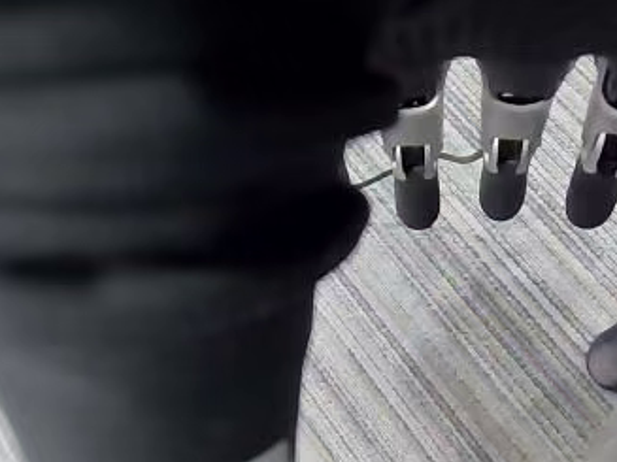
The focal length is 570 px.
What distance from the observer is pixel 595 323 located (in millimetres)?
506

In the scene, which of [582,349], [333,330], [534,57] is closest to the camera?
[534,57]

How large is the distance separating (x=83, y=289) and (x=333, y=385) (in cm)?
57.8

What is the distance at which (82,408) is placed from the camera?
0.210 ft

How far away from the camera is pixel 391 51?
68 mm

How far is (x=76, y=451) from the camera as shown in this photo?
67mm

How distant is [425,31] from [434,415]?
53.7 centimetres

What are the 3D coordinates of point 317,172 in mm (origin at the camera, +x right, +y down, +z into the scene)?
(1, -6, 64)

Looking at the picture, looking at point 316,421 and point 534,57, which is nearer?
point 534,57

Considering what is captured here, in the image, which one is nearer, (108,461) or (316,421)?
(108,461)

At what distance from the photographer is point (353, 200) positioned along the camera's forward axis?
69 mm

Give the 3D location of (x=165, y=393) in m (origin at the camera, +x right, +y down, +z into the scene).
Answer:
(-0.015, 0.017, 0.063)

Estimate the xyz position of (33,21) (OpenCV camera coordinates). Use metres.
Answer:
(-0.021, -0.016, 0.054)

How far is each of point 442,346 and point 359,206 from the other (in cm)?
52.7

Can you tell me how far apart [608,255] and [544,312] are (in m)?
0.080

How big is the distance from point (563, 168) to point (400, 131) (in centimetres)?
45.0

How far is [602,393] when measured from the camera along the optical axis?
0.490m

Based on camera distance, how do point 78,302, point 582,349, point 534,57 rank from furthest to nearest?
point 582,349
point 534,57
point 78,302

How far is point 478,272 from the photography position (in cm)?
56.6

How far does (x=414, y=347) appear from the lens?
0.579 metres

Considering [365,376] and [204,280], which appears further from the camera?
[365,376]

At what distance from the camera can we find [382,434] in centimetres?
57.5

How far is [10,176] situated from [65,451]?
0.101 feet
